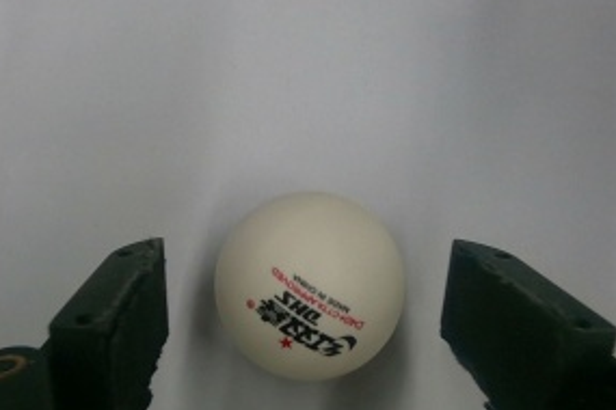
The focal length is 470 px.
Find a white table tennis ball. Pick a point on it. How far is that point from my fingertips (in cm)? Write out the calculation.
Where the fingertips would meet: at (306, 273), depth ≈ 11.4 cm
White table tennis ball: at (308, 270), depth ≈ 7.6 cm
Ahead = object depth − fingertip depth = 7.6 − 11.4 = -3.8 cm
Right of the fingertips ≈ -0.3 cm
Down from the fingertips ≈ -0.3 cm
Distance = √(ahead² + right² + down²) = √((-3.8)² + (-0.3)² + (-0.3)²) = 3.8 cm
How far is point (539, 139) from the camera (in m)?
0.131
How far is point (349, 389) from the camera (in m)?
0.120
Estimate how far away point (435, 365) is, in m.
0.120
